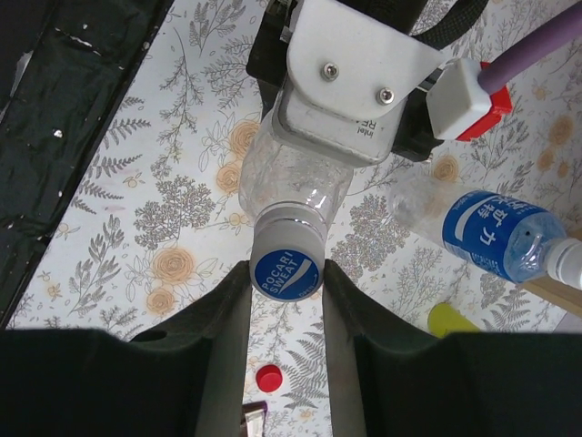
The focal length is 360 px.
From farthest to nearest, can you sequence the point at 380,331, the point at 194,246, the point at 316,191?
1. the point at 194,246
2. the point at 316,191
3. the point at 380,331

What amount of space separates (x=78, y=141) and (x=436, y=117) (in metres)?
0.30

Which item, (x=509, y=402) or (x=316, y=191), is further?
(x=316, y=191)

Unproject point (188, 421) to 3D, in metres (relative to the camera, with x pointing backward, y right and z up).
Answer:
(-0.065, -0.019, -0.037)

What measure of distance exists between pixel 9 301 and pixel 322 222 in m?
0.33

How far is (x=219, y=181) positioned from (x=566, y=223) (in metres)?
0.50

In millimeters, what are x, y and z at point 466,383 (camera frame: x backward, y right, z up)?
(-35, 18, -16)

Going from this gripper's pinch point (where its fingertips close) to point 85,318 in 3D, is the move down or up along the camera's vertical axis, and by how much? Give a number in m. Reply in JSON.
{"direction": "down", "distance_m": 0.075}

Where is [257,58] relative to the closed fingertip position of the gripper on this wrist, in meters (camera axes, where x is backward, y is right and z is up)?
(-0.014, -0.014, 0.094)

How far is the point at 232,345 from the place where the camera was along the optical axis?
0.332 ft

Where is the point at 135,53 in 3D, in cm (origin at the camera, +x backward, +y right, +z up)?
(-30.1, -13.3, 14.4)

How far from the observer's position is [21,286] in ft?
1.07

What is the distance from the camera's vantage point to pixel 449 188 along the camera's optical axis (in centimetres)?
34.9

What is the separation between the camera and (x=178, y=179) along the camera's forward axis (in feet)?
1.11

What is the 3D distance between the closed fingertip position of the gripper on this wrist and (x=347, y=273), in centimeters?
28.9

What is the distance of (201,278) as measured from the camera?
0.37 metres

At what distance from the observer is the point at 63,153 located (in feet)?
1.01

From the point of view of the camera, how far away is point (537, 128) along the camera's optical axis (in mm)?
450

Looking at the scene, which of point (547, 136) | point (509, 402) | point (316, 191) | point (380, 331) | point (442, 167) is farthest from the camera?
point (547, 136)

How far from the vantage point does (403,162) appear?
40.5 cm

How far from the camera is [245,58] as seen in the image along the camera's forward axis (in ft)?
1.07

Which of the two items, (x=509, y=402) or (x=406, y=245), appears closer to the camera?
(x=509, y=402)

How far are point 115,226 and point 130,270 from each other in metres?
0.05

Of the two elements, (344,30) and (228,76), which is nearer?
(344,30)

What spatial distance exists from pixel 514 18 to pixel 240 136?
1.100 ft

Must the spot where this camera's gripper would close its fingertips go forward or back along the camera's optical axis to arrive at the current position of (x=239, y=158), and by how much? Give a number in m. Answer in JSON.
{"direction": "forward", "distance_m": 0.201}

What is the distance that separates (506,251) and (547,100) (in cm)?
29.3
